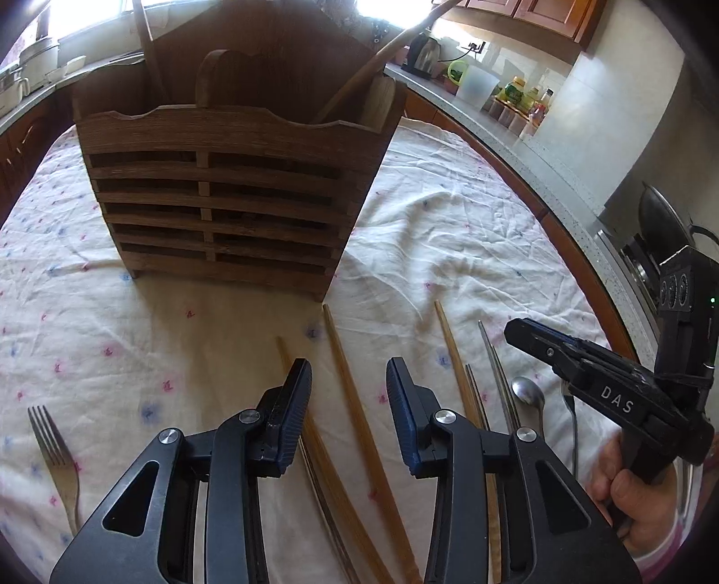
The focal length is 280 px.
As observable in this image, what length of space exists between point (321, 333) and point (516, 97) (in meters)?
1.30

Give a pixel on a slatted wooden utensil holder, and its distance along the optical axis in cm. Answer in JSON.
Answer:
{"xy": [225, 198], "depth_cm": 11.3}

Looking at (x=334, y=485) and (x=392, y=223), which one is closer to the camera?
(x=334, y=485)

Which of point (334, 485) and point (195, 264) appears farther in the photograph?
point (195, 264)

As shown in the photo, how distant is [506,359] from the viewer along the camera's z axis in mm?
200

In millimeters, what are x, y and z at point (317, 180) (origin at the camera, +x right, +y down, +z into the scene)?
(-12, -49, 111)

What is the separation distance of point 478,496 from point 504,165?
649 millimetres

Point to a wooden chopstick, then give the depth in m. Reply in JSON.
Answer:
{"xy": [355, 404], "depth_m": 0.149}

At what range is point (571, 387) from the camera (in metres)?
0.12

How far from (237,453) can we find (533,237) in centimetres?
43.8

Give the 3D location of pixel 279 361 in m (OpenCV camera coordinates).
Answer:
(-0.038, 0.038, 0.152)

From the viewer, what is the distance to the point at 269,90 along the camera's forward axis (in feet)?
0.39

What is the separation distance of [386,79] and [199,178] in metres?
0.09

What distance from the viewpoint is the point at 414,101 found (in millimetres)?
744

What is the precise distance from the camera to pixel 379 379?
0.16 metres

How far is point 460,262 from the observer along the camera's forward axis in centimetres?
25.1

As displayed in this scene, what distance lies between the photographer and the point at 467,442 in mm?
65

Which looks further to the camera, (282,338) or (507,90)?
(507,90)

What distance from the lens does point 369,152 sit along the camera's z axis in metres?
0.10
